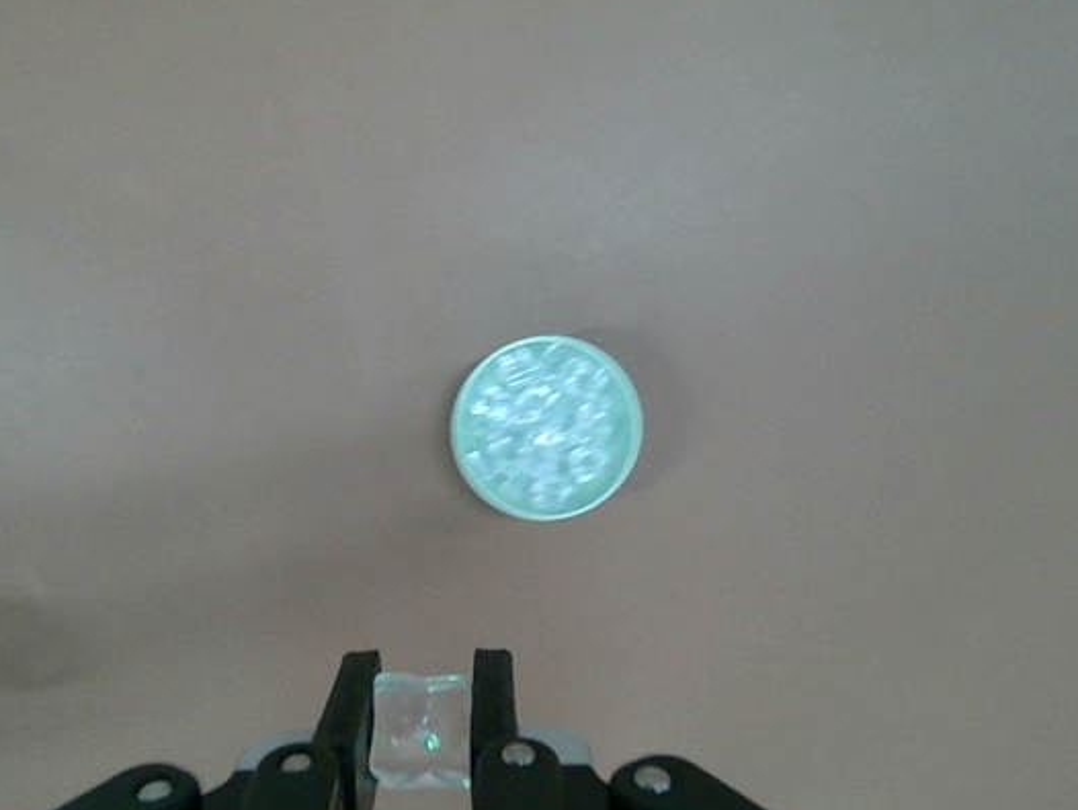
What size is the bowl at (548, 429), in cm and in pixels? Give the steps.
Physical size ≈ 13.9 cm
Opposite edges: (449, 428), (644, 428)
Size in the image = 644 - 449 = 195 px
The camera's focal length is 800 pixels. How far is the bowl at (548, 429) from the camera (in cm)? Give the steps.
Depth = focal length * physical size / size in the image = 800 * 13.9 / 195 = 57.0 cm
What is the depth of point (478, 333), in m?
0.616
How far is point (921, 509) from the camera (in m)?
0.617
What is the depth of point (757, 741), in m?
0.651
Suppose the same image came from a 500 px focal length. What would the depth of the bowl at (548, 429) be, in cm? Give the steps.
Depth = focal length * physical size / size in the image = 500 * 13.9 / 195 = 35.6 cm
